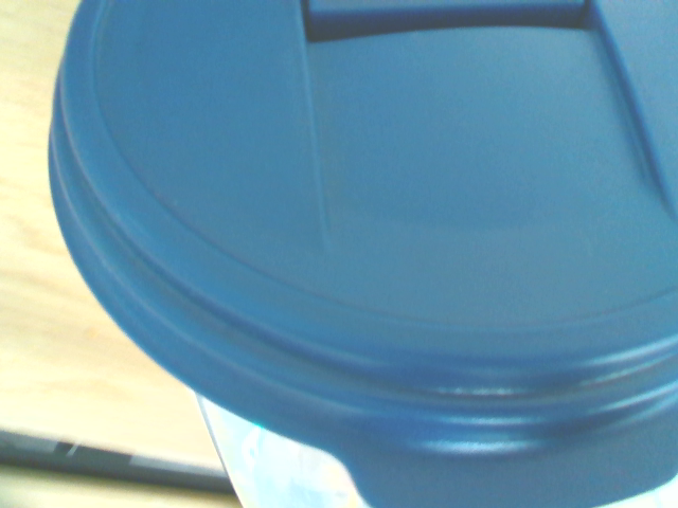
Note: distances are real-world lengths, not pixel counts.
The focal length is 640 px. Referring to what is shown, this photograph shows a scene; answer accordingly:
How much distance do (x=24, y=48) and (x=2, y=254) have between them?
113 mm

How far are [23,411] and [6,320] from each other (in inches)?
2.31

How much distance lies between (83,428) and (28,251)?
0.115 metres

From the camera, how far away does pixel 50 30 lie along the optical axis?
33.4 centimetres

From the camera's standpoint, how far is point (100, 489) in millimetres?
560

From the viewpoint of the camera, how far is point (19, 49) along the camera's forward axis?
0.333 meters

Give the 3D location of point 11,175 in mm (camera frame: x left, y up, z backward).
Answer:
(177, 39, -349)

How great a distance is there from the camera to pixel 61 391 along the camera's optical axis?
15.24 inches

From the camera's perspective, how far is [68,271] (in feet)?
1.211

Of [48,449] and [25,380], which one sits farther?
[48,449]

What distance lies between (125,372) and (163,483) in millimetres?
234

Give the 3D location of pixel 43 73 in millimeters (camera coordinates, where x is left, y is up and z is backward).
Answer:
(155, 91, -339)

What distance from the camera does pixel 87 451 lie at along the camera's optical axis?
561 mm

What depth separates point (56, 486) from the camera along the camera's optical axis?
55.2 centimetres

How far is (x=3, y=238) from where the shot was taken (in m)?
0.357

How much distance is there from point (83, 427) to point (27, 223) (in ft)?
0.425

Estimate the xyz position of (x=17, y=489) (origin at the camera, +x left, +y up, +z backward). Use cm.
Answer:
(27.2, -20.4, -54.6)

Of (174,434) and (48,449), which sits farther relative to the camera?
(48,449)

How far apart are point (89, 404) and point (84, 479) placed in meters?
0.211

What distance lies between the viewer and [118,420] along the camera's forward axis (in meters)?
0.399
